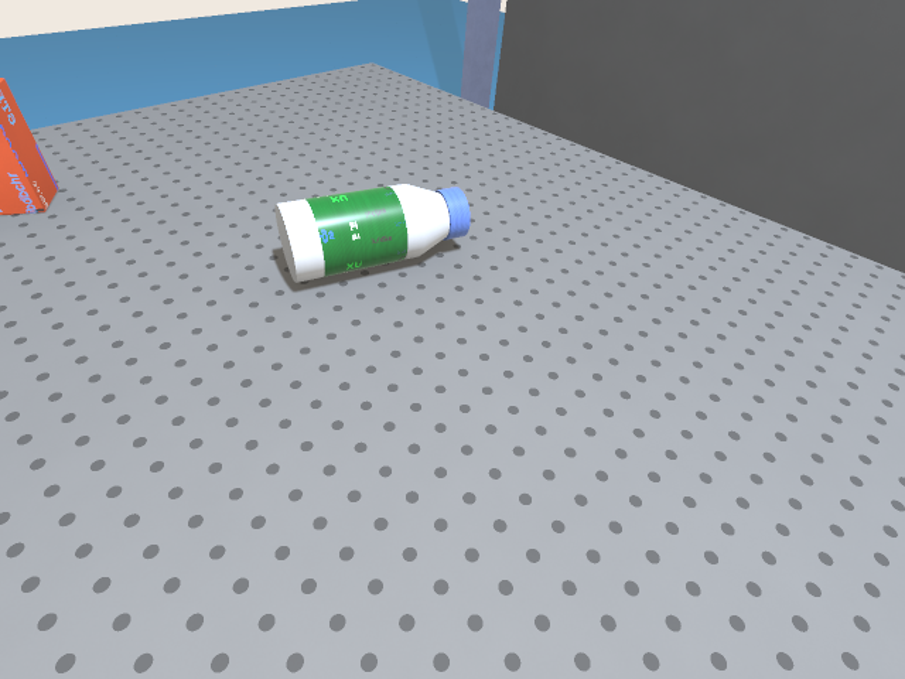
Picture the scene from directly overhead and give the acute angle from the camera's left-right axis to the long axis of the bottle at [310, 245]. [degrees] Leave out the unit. 26
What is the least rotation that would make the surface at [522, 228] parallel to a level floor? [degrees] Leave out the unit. 0
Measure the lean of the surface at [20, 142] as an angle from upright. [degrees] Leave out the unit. 0
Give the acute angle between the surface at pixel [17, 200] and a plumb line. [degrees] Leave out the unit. 0
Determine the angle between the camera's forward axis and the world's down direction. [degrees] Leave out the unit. 47
